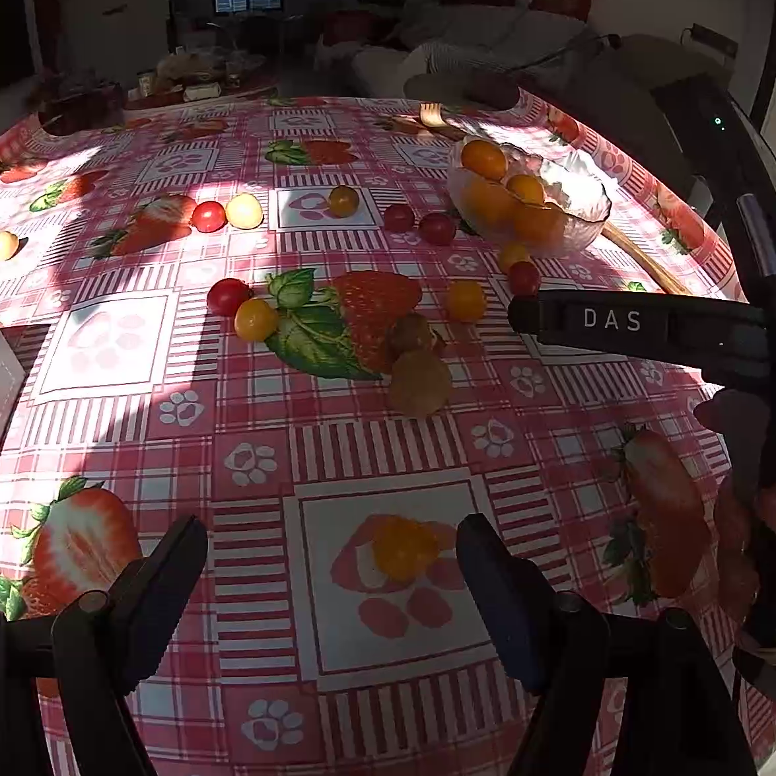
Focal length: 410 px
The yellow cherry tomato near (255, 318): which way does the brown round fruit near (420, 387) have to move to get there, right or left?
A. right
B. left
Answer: B. left
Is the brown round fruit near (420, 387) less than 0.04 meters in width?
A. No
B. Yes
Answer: B. Yes
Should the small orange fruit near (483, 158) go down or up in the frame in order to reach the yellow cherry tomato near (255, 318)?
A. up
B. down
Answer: B. down
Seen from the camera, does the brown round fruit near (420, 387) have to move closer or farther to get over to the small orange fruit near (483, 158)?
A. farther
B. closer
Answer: A. farther
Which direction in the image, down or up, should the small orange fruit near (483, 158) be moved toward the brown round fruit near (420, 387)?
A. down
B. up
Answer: A. down
